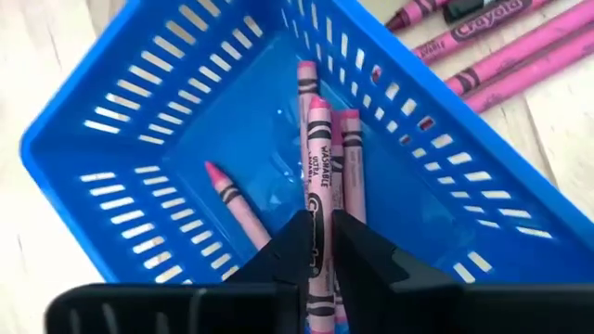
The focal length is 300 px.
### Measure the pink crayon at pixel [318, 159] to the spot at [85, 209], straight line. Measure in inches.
3.3 inches

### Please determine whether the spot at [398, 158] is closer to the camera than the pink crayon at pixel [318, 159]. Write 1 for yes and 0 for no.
0

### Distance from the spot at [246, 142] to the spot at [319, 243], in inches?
2.6 inches

